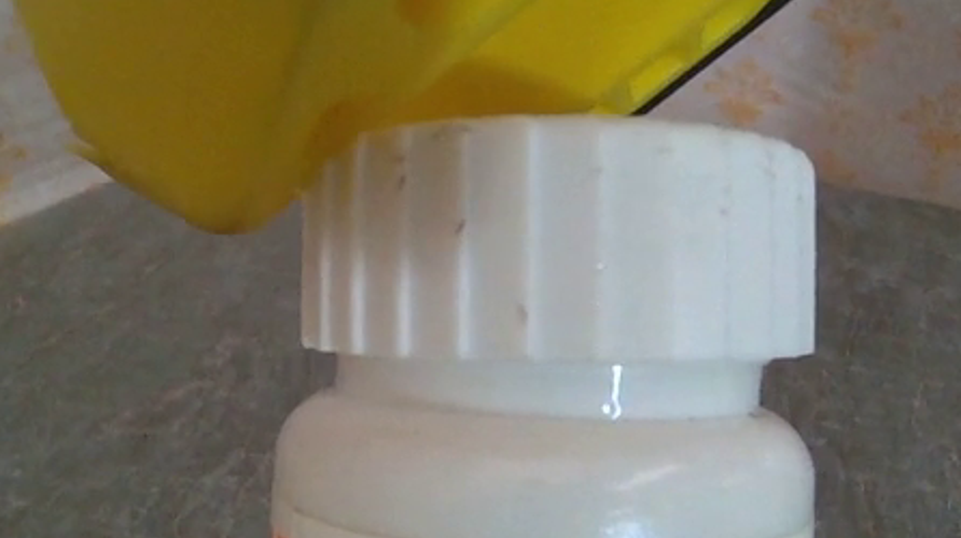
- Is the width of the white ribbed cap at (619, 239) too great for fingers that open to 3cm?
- Nope
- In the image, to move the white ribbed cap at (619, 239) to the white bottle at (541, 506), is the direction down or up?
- Down
